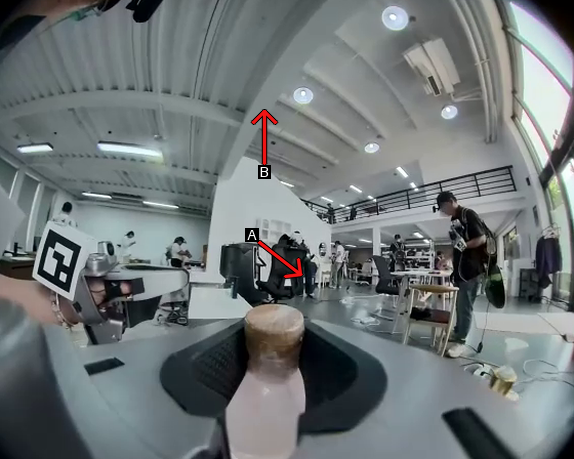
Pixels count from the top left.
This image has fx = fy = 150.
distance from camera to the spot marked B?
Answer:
1.42 m
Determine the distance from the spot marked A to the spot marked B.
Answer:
2.08 m
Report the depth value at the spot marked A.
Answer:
2.13 m
